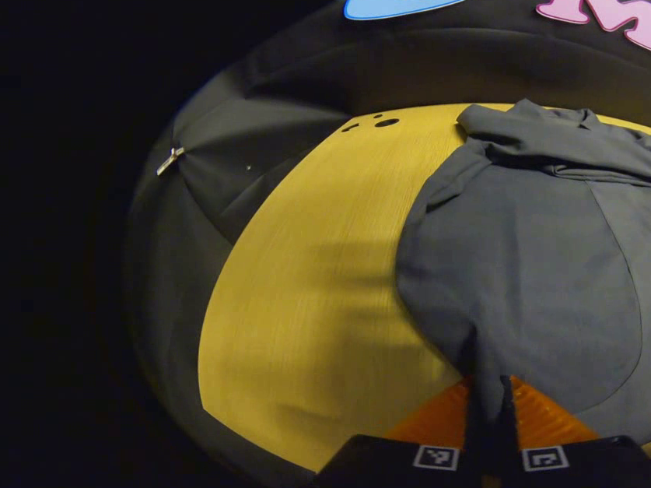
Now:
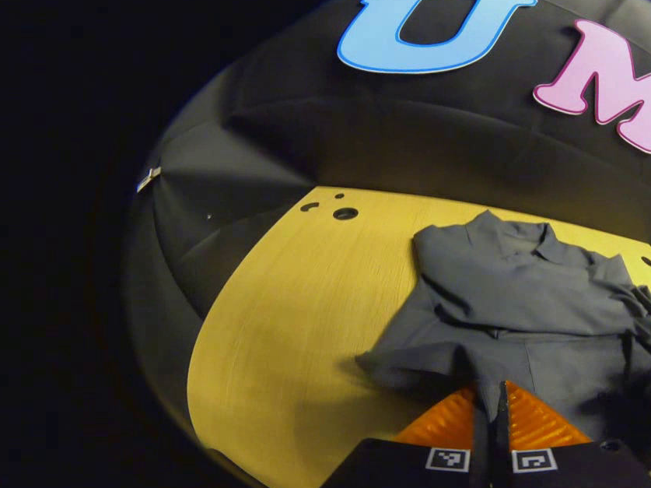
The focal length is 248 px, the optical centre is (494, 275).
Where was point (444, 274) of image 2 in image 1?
[491, 126]
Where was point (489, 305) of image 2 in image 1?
[541, 139]
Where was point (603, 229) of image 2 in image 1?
[645, 123]
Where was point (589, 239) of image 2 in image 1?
[633, 126]
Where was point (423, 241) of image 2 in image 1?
[467, 114]
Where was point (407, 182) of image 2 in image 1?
[441, 92]
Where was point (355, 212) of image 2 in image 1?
[396, 120]
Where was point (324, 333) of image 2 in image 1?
[374, 192]
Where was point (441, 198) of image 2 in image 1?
[478, 102]
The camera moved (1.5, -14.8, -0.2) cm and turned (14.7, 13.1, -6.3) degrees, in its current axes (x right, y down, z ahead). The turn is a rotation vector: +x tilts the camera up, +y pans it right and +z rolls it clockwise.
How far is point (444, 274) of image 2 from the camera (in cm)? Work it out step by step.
Same point in image 1: (491, 126)
Lens distortion: too large to triangulate
Depth ~ 33.5 cm
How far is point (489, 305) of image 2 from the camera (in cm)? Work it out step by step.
Same point in image 1: (541, 139)
Lens distortion: too large to triangulate
Depth ~ 31.6 cm
